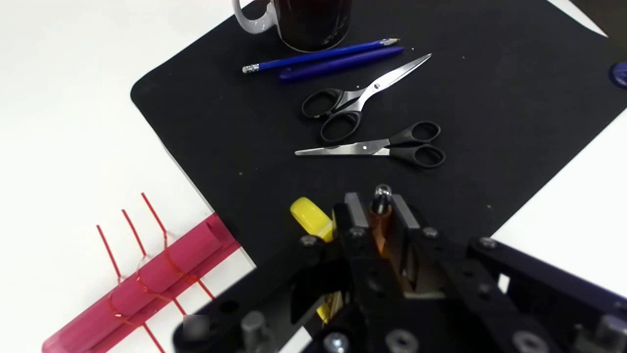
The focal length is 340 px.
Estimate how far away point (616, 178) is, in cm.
31.8
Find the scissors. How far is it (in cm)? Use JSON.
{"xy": [343, 111], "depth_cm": 34.7}
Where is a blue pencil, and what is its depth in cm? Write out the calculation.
Position in the image: (338, 52)
Endpoints: (242, 70), (399, 40)
Apparent size = sqrt((399 - 242)^2 + (70 - 40)^2) = 160 px
Actual size: about 17.7 cm
Distance = focal length * actual size / apparent size = 340 * 17.7 / 160 = 37.6 cm
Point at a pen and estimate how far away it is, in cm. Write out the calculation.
Position in the image: (290, 75)
Endpoints: (279, 77), (401, 51)
Apparent size = sqrt((401 - 279)^2 + (77 - 51)^2) = 125 px
Actual size: about 13.7 cm
Distance = focal length * actual size / apparent size = 340 * 13.7 / 125 = 37.3 cm
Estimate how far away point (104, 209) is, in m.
0.34
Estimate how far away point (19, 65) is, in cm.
40.3
